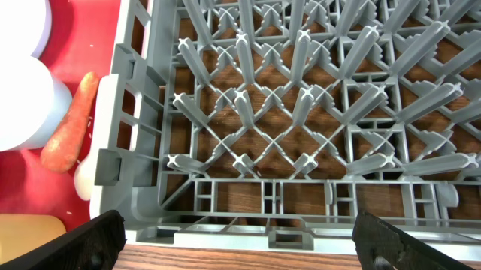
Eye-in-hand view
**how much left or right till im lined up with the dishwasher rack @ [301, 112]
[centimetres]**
right by 5.6

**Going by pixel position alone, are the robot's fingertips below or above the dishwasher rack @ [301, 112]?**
below

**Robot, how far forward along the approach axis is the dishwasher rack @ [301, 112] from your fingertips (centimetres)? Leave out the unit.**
13.5

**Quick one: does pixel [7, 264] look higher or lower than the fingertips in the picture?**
lower

